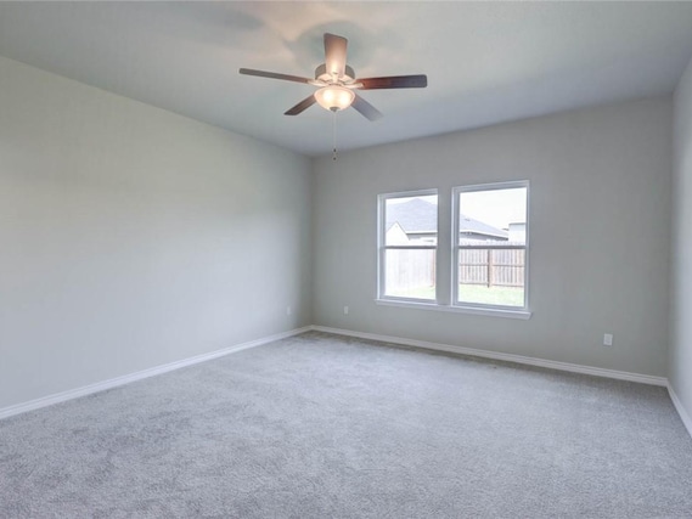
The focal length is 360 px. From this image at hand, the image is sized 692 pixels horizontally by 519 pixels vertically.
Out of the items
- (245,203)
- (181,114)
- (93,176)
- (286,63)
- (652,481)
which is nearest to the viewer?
(652,481)

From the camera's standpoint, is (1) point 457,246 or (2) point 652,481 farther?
(1) point 457,246

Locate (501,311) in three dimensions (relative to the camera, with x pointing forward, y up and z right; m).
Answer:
(4.14, -0.62, 1.84)

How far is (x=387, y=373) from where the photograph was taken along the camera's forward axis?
12.1ft

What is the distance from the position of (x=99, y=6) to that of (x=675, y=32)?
3685 mm

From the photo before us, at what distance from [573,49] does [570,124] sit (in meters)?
1.38

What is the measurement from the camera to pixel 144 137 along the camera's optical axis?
145 inches

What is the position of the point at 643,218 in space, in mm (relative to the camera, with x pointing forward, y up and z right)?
(3346, 399, 2883)

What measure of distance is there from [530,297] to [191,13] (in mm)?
4008

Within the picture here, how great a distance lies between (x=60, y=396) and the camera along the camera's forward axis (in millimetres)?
3132

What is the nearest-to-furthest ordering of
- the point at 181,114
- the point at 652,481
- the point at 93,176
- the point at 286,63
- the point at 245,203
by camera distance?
the point at 652,481
the point at 286,63
the point at 93,176
the point at 181,114
the point at 245,203

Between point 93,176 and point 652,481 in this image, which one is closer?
point 652,481

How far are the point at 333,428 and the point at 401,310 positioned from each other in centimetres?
253

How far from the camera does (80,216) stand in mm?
3256

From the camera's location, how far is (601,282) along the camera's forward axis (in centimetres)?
356

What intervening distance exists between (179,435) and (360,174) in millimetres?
3928

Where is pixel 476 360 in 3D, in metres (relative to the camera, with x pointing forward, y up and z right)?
(4.09, -1.17, 1.51)

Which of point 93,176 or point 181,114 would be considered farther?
point 181,114

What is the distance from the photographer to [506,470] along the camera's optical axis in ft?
6.70

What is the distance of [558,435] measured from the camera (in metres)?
2.42

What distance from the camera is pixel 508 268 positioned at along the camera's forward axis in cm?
417

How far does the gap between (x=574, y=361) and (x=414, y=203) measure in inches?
105

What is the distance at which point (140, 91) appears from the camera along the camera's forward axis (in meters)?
3.40
